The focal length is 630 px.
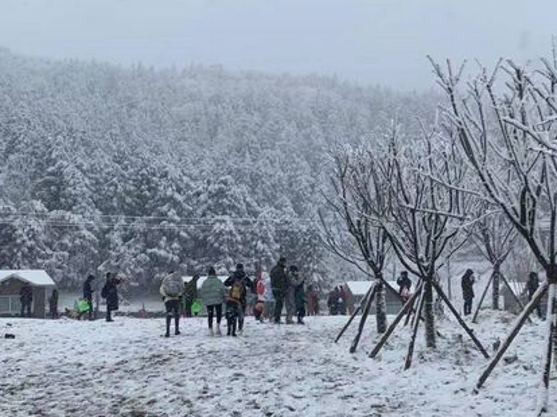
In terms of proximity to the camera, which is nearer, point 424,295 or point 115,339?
point 424,295

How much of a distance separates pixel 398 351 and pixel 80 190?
52.3 m

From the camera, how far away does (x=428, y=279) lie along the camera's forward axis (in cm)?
1323

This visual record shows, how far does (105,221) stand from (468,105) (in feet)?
177

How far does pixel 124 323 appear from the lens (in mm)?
22544

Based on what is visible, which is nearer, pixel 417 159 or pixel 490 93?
pixel 490 93

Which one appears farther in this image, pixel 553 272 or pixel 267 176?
pixel 267 176

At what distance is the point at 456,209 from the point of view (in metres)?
15.2

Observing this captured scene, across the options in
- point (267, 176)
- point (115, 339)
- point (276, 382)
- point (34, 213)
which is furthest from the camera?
point (267, 176)

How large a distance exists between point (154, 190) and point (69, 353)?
49901mm

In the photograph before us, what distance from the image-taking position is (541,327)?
1650cm

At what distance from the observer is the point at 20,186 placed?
2602 inches

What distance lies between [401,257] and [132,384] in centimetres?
662

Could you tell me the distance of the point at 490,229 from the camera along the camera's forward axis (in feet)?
69.4

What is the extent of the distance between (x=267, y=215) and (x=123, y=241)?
45.4 feet

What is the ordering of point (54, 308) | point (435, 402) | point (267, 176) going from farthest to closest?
point (267, 176), point (54, 308), point (435, 402)

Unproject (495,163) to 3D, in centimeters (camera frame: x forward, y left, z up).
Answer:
(1256, -438, 90)

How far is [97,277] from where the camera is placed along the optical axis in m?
55.9

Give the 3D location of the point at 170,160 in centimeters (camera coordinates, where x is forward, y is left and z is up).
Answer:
(6769, 1151, 502)

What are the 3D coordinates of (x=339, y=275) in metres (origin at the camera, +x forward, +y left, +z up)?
(75.11, -7.41, -8.08)

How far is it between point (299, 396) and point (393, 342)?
6123 millimetres

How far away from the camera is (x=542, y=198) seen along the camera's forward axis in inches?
401

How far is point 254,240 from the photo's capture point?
194 ft
